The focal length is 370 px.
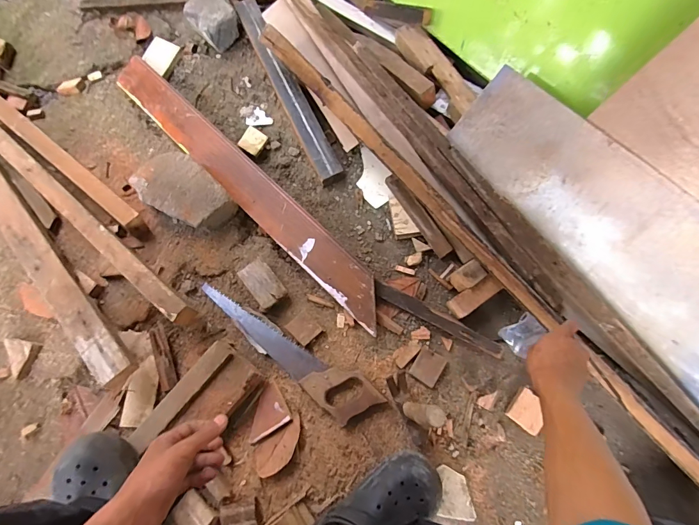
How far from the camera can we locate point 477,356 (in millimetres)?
721

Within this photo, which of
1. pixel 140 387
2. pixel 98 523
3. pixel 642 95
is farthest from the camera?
pixel 140 387

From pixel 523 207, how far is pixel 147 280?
0.73 metres

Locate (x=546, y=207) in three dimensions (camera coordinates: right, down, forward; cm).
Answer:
(37.5, -10.4, 70.2)

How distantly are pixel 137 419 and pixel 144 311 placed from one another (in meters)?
0.21

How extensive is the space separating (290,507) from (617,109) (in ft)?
2.90

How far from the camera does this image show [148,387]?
0.72 m

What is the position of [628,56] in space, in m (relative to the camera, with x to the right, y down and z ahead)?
(0.487, -0.360, 0.644)

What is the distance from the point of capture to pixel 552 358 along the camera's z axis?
504 millimetres

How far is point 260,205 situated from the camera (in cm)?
79.7

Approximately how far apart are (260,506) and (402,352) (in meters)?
0.37

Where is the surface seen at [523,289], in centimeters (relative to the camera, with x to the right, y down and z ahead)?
(31.1, 4.9, 65.7)

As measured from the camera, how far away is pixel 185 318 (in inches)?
27.43

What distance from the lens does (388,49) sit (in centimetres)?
87.4

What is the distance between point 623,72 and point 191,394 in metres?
0.95

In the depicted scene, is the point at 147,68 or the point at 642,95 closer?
the point at 642,95

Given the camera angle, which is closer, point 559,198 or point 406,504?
point 406,504

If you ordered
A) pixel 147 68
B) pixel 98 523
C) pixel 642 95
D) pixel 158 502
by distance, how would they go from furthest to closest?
1. pixel 147 68
2. pixel 642 95
3. pixel 158 502
4. pixel 98 523

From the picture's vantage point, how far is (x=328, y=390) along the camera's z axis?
2.256 ft

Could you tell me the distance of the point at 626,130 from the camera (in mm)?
623

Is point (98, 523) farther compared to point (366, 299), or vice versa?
point (366, 299)

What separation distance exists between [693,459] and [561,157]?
53.5 centimetres

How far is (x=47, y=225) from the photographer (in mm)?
811
